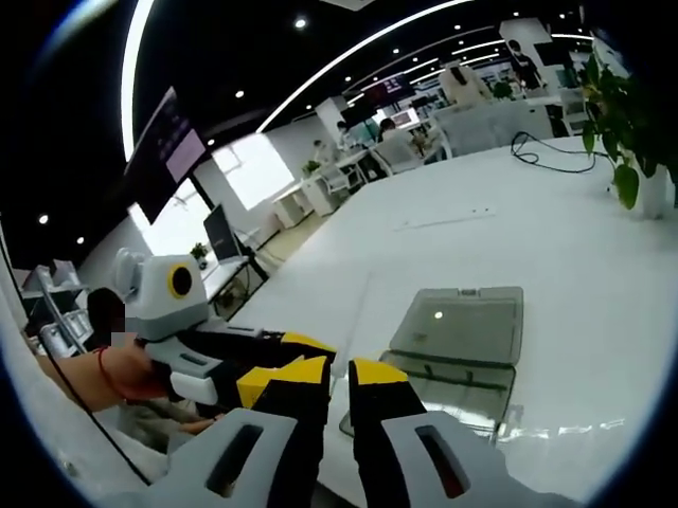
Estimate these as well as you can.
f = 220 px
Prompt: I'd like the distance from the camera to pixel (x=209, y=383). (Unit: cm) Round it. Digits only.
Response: 10

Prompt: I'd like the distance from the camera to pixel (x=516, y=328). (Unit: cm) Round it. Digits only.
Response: 19

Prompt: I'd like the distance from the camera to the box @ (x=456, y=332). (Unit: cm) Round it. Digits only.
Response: 24

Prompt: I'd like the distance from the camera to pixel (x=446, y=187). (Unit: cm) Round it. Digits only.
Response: 66

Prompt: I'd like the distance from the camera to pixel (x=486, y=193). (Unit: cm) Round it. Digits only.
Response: 50

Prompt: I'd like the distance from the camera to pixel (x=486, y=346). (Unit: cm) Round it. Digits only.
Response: 20

